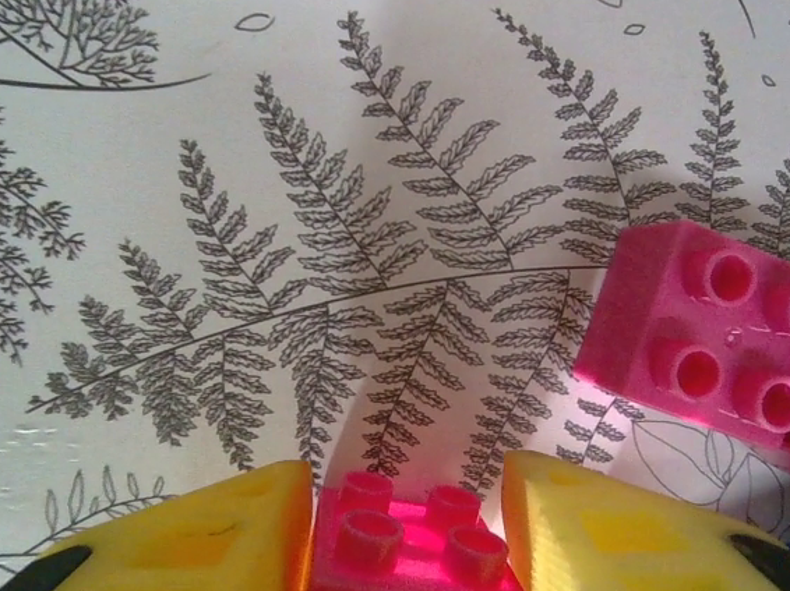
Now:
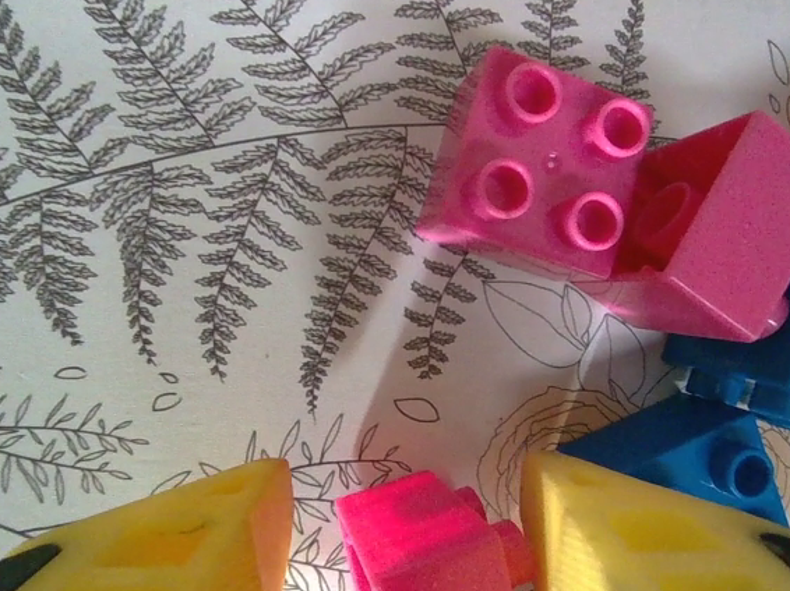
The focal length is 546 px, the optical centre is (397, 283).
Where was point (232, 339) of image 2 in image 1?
[395, 474]
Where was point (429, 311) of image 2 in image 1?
[579, 449]
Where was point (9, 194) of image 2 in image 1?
[195, 333]
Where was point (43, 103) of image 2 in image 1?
[229, 246]
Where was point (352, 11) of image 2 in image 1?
[523, 154]
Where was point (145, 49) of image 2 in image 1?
[326, 192]
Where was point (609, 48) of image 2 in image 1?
[769, 188]
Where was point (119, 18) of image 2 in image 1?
[302, 162]
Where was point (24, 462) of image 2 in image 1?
hidden
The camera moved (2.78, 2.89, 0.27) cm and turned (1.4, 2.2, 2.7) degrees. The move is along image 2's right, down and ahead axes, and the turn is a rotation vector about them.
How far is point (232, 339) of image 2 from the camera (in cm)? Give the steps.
In image 1: (395, 474)
Lens distortion: small
Corrected for the turn = (395, 474) rotated by (-1.4, -2.2, -2.7) degrees = (383, 490)
Disparity in x = 383 - 232 = 151 px
Pixels from centre = 383 - 397 = -14 px
Depth = (focal length · move right - pixels from centre · move ahead) / disparity = (546 · 2.78 - (-14) · 0.27) / 151 = (1517.88 - (-3.78)) / 151 = 1521.66 / 151 = 10.1 cm
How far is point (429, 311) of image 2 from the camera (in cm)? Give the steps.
In image 1: (579, 449)
Lens distortion: small
Corrected for the turn = (579, 449) rotated by (-1.4, -2.2, -2.7) degrees = (565, 453)
Disparity in y = 453 - 311 = 142 px
Pixels from centre = 453 - 283 = 170 px
Depth = (focal length · move down - pixels from centre · move ahead) / disparity = (546 · 2.89 - 170 · 0.27) / 142 = (1577.94 - 45.9) / 142 = 1532.04 / 142 = 10.8 cm
